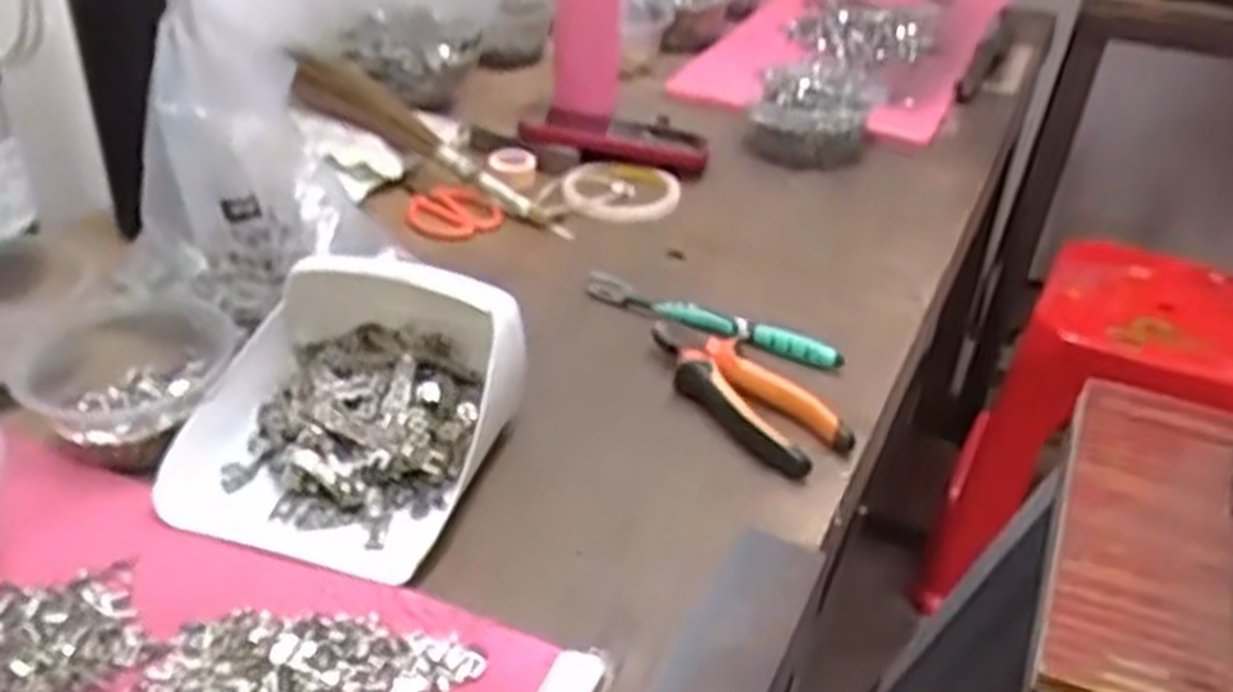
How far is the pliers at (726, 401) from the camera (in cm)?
67.1
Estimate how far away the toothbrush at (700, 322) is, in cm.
74.6
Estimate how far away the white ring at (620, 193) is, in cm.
91.8
